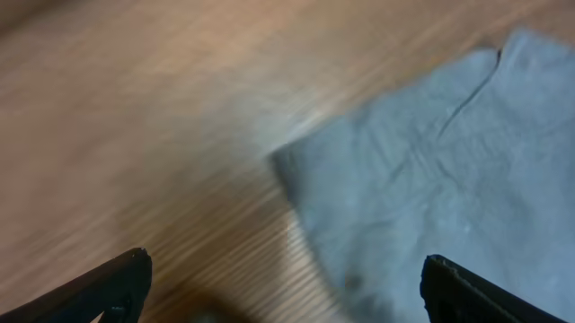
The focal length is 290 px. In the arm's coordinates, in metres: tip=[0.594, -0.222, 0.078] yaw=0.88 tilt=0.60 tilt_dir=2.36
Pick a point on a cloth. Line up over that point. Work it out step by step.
Cloth: at (431, 180)
Going straight down, the gripper lands at: (279, 238)
Offset right in the picture ≈ 0.095 m
Offset up in the picture ≈ 0.036 m
Picture right, in the arm's axes = (cos(yaw), sin(yaw)) = (cos(0.88), sin(0.88)) = (0.637, 0.771)
Picture up, in the arm's axes = (-sin(yaw), cos(yaw)) = (-0.771, 0.637)
Move = offset right * picture right + offset up * picture up = 0.095 * (0.637, 0.771) + 0.036 * (-0.771, 0.637) = (0.033, 0.096) m
Goal = tip + move = (0.594, -0.222) + (0.033, 0.096) = (0.627, -0.126) m
Distance to move = sqrt(0.033^2 + 0.096^2) = 0.102 m
Lined up already (within 0.02 m)? 0.102 >= 0.02, so no
